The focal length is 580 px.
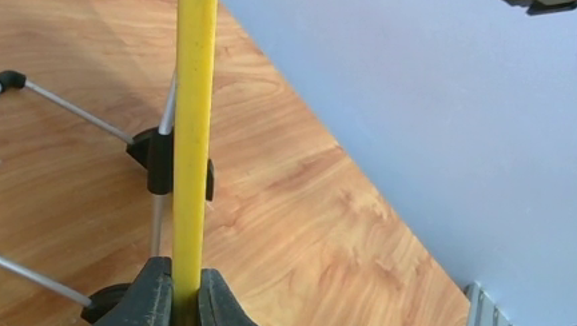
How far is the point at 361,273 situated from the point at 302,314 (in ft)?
0.464

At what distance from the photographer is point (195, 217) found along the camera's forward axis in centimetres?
11.3

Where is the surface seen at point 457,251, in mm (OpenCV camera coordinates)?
(225, 123, 827)

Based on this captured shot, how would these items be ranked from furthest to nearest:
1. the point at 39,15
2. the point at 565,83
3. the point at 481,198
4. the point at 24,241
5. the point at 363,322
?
the point at 481,198, the point at 565,83, the point at 363,322, the point at 39,15, the point at 24,241

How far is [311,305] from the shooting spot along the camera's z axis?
469 mm

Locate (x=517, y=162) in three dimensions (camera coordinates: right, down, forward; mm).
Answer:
(282, 1, 784)

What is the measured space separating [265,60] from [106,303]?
534 mm

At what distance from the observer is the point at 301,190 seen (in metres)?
0.597

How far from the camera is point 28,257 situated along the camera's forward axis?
0.930 ft

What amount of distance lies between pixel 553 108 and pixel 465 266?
229 millimetres

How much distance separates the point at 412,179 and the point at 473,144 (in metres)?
0.089

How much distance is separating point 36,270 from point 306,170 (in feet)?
1.280

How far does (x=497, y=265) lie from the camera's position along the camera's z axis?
0.816 metres

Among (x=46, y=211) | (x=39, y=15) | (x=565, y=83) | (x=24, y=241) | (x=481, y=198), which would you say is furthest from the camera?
(x=481, y=198)

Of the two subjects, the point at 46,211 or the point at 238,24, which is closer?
the point at 46,211

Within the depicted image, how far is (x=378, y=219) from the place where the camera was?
707 mm

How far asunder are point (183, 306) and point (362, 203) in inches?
23.53

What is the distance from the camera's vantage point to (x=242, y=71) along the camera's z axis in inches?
27.32

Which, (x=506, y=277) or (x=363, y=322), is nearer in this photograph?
(x=363, y=322)

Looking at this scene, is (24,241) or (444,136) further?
(444,136)

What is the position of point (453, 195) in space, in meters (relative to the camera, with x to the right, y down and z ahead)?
(0.215, 0.045, 0.815)

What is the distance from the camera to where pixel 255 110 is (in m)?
0.645

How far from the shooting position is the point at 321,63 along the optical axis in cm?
83.8
